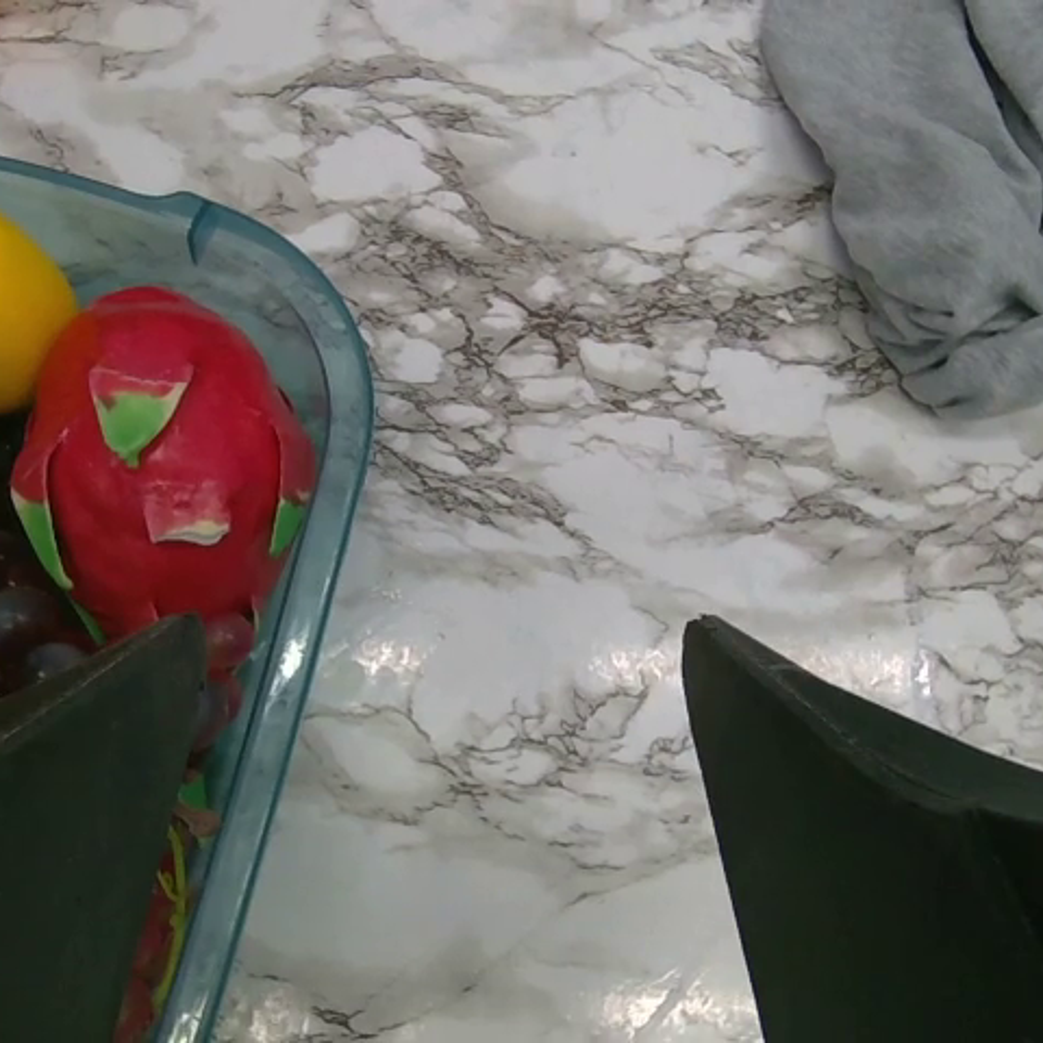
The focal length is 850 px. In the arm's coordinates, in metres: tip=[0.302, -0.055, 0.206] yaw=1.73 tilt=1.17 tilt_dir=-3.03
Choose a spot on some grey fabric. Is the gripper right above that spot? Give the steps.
Grey fabric: at (985, 131)
Where the gripper would land: (404, 720)
Offset right in the image ≈ 0.244 m
Offset up in the image ≈ 0.247 m
Image right, in the arm's axes = (cos(yaw), sin(yaw)) = (cos(1.73), sin(1.73)) = (-0.159, 0.987)
Image up, in the arm's axes = (-sin(yaw), cos(yaw)) = (-0.987, -0.159)
Move = offset right · image right + offset up · image up = 0.244 · (-0.159, 0.987) + 0.247 · (-0.987, -0.159) = (-0.283, 0.202) m
New position = tip + move = (0.302, -0.055) + (-0.283, 0.202) = (0.019, 0.147) m
Length of the move = √((-0.283)² + 0.202²) = 0.348 m
Lined up (within 0.02 m)? 0.348 ≥ 0.02, so no
